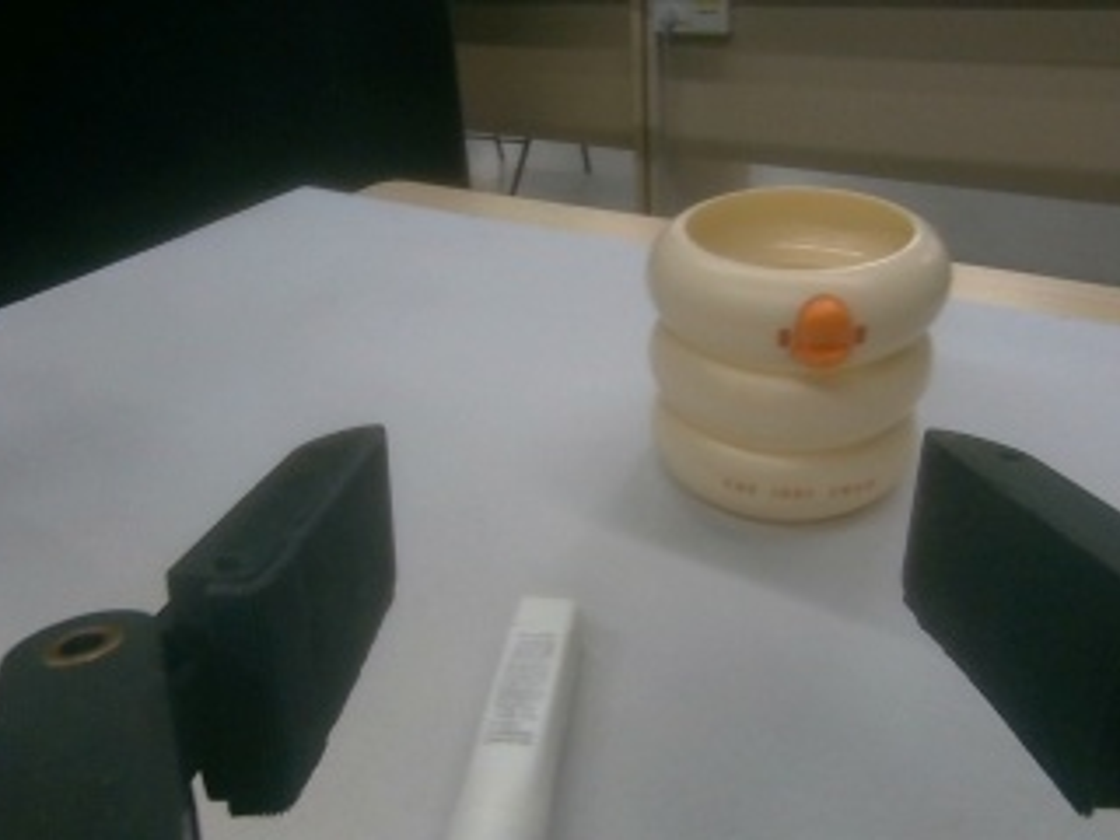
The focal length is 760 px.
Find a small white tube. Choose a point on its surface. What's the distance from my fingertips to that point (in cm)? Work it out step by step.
Where the fingertips would meet: pixel (640, 464), depth: about 11.2 cm
Small white tube: pixel (516, 754), depth: about 19.1 cm
Ahead = object depth - fingertip depth = 19.1 - 11.2 = 7.9 cm
Right of the fingertips: about -2.5 cm
Down from the fingertips: about 7.8 cm
Total distance = sqrt(ahead^2 + right^2 + down^2) = sqrt(7.9^2 + (-2.5)^2 + 7.8^2) = 11.4 cm
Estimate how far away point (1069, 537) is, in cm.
7.2
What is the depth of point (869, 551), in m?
0.272
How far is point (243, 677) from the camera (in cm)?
6.6
